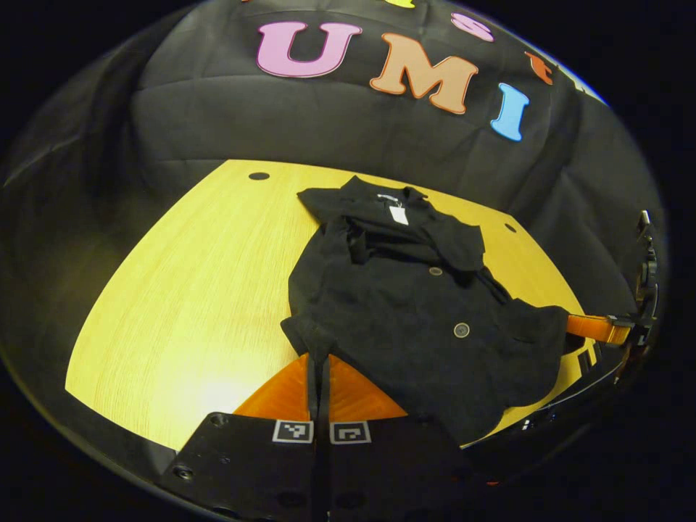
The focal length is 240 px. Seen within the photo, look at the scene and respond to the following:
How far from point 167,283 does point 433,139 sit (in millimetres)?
815

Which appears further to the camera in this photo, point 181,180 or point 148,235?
point 181,180

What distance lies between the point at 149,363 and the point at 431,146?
0.887 metres

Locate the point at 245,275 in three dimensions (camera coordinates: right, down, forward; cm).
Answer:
(-12.6, 2.0, 26.3)

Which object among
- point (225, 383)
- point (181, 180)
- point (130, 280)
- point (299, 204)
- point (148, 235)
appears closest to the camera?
point (225, 383)

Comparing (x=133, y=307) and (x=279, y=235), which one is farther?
(x=279, y=235)

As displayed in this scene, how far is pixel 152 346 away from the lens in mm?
153

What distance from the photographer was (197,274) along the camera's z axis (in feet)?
0.793

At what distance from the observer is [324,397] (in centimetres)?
9.0

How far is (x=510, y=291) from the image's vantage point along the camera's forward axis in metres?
0.357

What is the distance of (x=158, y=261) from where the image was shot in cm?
23.5

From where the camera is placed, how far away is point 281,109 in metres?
0.525

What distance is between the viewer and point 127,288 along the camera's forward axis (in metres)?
0.187

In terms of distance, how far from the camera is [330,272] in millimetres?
257

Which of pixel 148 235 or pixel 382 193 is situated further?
pixel 382 193

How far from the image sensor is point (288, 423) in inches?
2.49

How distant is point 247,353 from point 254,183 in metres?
0.423

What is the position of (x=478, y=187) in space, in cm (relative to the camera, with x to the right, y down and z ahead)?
(51.2, -32.0, 74.6)

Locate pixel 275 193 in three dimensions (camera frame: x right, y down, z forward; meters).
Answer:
(-0.147, -0.160, 0.443)

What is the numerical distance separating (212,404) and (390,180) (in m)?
0.725

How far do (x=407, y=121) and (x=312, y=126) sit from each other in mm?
297

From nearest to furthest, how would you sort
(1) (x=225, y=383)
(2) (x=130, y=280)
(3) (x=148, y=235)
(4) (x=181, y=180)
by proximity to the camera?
(1) (x=225, y=383) < (2) (x=130, y=280) < (3) (x=148, y=235) < (4) (x=181, y=180)

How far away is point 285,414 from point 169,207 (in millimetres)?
906
